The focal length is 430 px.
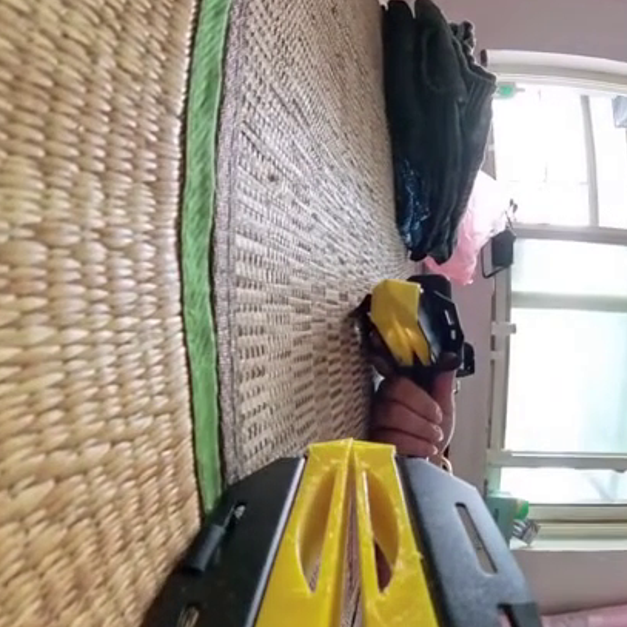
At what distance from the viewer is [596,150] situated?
2.355 metres

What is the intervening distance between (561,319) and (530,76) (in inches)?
60.13

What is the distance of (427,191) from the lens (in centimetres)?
122.1

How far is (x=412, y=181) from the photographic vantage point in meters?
1.159

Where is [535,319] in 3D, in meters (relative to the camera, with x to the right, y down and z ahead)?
(1.353, -0.018, 2.481)

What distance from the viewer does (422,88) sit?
104.4cm

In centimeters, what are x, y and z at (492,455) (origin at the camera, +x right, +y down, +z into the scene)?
(109.7, 82.8, 239.8)

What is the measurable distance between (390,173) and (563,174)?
1.946 m

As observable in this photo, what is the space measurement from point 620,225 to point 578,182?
37.0 cm

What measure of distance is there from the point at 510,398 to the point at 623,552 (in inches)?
51.13

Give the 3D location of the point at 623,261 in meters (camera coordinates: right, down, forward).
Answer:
(1.888, -0.442, 2.316)

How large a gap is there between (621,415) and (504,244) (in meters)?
1.370

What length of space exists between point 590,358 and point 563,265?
609 millimetres

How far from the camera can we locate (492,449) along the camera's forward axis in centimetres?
242.3

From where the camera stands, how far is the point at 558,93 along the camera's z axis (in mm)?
2377

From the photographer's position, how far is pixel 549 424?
2.453 metres

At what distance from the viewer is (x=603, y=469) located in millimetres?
2289

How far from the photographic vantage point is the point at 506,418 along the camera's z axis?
243.1cm
